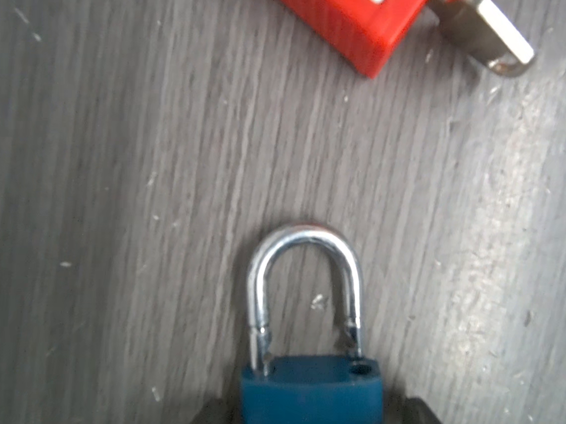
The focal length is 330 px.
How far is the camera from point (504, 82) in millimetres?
86

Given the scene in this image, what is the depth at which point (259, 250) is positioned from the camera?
0.091 meters

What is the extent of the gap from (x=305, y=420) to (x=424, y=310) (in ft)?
0.142

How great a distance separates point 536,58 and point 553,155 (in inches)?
0.99

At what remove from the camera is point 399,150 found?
0.089 metres

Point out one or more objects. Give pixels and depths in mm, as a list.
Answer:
- chrome shackle (304, 276): 93 mm

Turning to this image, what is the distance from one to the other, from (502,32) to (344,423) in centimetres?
9.1

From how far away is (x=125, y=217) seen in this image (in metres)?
0.096

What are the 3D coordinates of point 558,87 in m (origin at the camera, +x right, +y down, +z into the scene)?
(0.075, -0.032, 0.085)

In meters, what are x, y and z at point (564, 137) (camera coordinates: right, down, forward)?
(0.078, -0.019, 0.086)

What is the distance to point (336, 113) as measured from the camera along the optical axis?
0.295 ft

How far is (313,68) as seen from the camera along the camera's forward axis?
0.090m

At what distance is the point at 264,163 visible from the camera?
3.63 inches

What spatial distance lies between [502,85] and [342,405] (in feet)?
0.295

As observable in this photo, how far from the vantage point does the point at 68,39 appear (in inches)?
3.71
